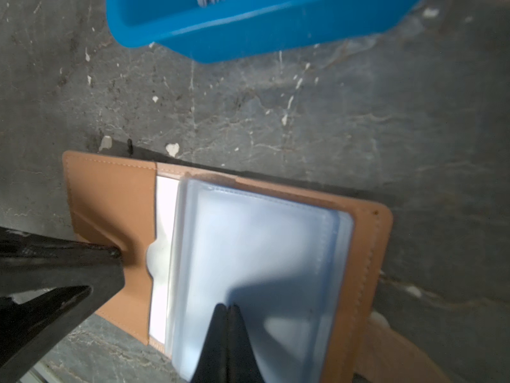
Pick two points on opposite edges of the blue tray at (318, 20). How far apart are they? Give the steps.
Physical size ≈ 8.9 cm
Edges: (111, 31), (383, 31)
Size in pixels = 383 − 111 = 272 px
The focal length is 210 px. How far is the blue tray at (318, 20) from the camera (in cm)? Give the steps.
Depth = focal length × physical size / size in pixels = 210 × 8.9 / 272 = 6.9 cm
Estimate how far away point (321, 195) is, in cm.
8.2
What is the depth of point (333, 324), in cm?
8.2
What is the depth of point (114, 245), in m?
0.125
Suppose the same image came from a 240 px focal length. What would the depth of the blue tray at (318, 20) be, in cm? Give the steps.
Depth = focal length × physical size / size in pixels = 240 × 8.9 / 272 = 7.9 cm
